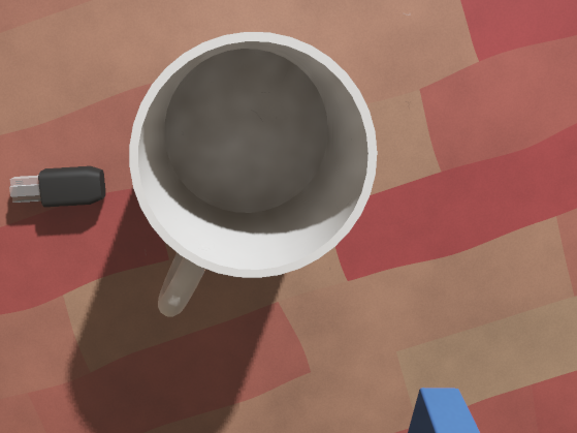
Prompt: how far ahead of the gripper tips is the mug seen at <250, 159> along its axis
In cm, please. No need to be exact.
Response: 20 centimeters

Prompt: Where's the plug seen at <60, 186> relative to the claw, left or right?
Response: left

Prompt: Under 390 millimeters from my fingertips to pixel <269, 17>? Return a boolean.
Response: true

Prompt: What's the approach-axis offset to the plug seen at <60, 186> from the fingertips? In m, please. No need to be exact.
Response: 0.18 meters

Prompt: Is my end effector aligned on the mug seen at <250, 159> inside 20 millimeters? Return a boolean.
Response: false

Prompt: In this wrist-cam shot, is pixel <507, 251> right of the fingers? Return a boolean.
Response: true

